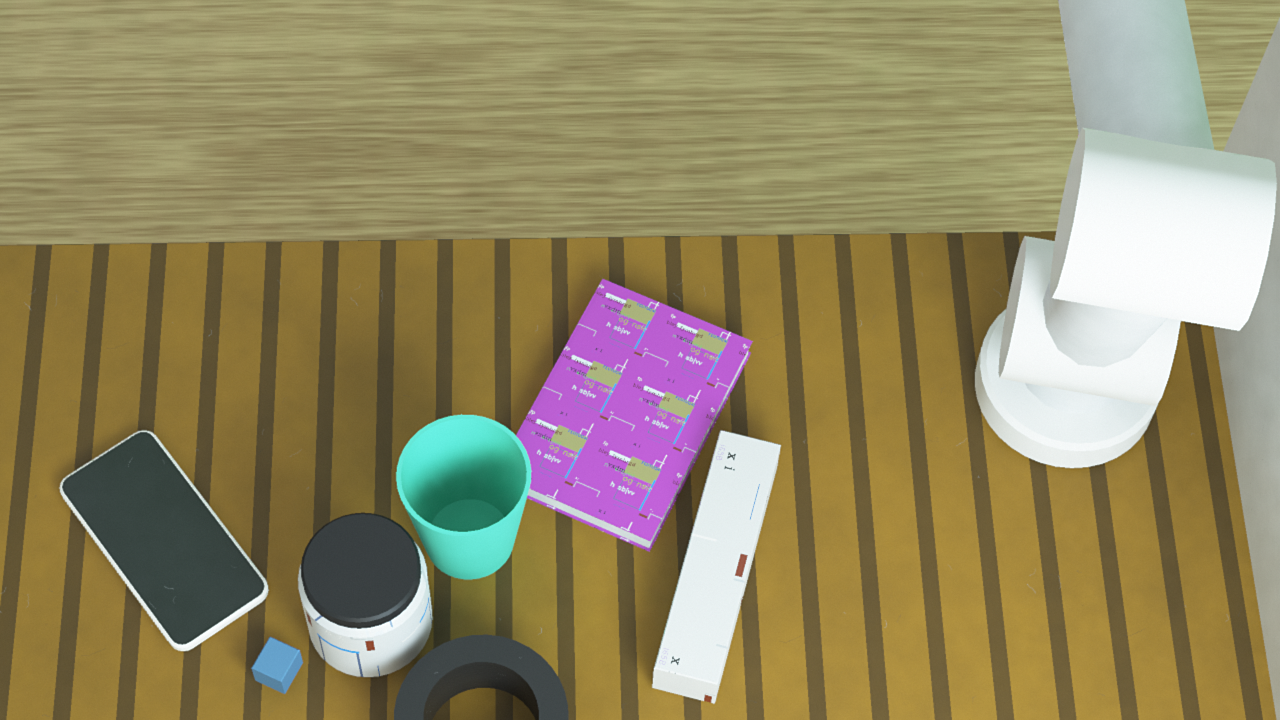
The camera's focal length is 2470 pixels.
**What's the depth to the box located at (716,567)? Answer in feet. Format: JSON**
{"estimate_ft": 5.5}

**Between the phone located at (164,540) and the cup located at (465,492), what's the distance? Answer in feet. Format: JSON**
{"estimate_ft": 0.7}

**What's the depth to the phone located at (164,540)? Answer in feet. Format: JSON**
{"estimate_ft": 5.6}

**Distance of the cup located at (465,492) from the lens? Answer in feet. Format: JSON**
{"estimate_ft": 5.7}

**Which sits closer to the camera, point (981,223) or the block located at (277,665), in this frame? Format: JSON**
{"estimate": "block located at (277,665)"}

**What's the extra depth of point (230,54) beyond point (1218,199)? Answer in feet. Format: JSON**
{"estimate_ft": 4.6}

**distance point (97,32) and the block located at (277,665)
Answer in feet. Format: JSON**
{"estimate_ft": 4.3}

